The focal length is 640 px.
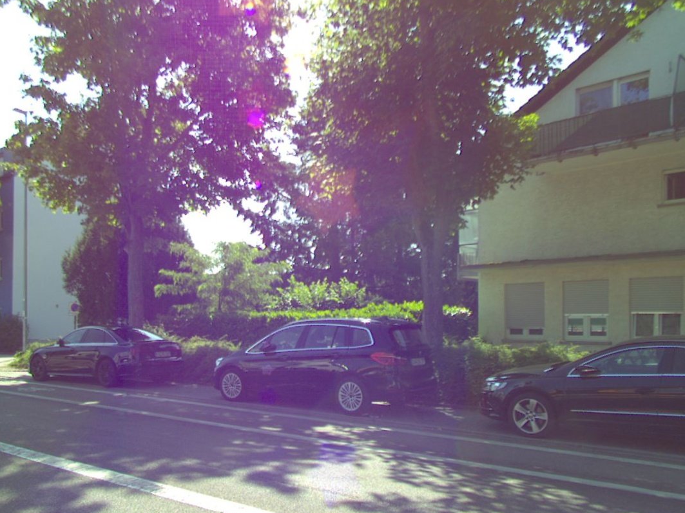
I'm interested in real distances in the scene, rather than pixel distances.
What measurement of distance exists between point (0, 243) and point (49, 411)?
90.4ft

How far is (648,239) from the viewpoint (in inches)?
721

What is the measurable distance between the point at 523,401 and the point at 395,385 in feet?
6.93

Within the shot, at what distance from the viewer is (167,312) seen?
81.2ft

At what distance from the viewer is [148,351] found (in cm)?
1444

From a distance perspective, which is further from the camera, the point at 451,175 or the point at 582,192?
the point at 582,192

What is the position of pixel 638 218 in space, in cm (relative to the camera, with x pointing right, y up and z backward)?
(781, 94, -1849)

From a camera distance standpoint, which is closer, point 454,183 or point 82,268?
point 454,183

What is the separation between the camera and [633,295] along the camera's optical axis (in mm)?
18484

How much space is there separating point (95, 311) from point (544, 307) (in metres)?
16.6

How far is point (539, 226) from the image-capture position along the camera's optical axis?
20305 millimetres

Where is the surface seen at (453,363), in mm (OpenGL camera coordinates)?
(2107, -2022, -12729)

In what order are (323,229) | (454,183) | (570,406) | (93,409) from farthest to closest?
(323,229) > (454,183) > (93,409) > (570,406)

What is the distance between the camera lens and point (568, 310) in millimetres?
19561

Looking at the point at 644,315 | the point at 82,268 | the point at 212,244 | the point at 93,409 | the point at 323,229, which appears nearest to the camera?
the point at 93,409

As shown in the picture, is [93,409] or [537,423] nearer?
[537,423]

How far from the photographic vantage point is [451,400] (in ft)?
39.9

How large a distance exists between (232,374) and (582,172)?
1237cm

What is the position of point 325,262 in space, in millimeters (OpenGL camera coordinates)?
(-1078, -333, -37301)

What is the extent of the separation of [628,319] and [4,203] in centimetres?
3046

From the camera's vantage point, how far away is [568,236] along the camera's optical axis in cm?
1972

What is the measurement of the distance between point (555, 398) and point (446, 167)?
5.14m

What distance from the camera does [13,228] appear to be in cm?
3284
